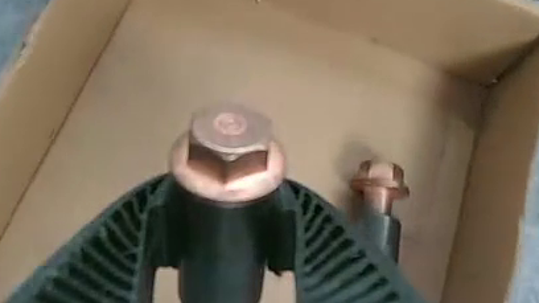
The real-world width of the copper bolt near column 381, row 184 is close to 1.7 centimeters.
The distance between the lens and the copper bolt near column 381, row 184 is 20.3 centimeters.
